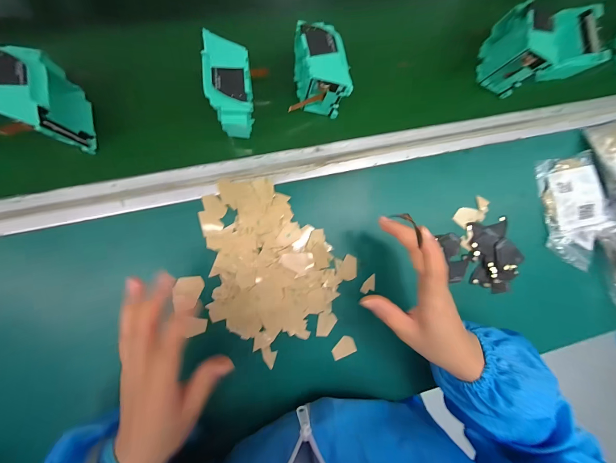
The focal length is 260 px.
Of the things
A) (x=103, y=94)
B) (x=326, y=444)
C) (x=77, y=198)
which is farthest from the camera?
(x=103, y=94)

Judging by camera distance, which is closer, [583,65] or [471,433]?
[471,433]

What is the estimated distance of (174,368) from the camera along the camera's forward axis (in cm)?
20.3

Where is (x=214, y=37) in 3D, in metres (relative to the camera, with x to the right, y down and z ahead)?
(-0.085, -0.176, 0.239)

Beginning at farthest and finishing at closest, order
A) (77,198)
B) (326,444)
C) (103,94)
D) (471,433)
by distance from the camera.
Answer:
(103,94)
(471,433)
(77,198)
(326,444)

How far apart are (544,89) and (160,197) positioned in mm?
599

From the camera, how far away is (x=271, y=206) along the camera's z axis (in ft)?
1.02

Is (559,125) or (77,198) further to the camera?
(559,125)

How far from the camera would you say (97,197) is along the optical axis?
28.5cm

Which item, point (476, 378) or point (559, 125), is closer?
point (476, 378)

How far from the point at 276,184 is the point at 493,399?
307 millimetres

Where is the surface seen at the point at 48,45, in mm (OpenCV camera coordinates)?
(-292, -209, 297)

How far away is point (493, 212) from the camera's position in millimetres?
359

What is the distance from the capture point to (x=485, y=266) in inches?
13.92

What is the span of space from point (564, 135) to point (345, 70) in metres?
0.35

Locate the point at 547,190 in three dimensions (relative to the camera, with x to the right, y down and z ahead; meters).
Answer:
(0.331, -0.057, 0.365)

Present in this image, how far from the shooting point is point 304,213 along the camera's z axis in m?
0.32

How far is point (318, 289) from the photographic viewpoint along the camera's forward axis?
32.1 centimetres

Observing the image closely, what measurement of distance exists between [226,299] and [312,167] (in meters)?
0.19

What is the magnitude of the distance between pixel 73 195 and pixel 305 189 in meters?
0.25

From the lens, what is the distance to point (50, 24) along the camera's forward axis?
0.30 meters

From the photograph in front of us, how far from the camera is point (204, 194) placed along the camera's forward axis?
0.997ft

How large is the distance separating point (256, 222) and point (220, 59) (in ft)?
0.54
